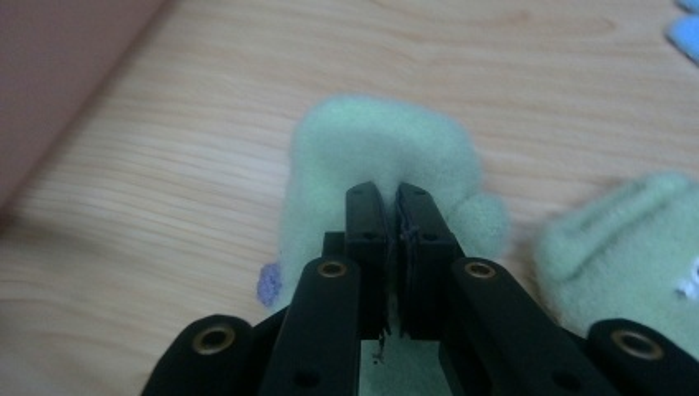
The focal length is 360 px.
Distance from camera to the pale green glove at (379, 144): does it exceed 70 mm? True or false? True
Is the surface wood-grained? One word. Yes
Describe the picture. A black gripper is over a soft, pale green fabric item on a light wood-grain surface, with another green fabric item to the right.
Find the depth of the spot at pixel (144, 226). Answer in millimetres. 163
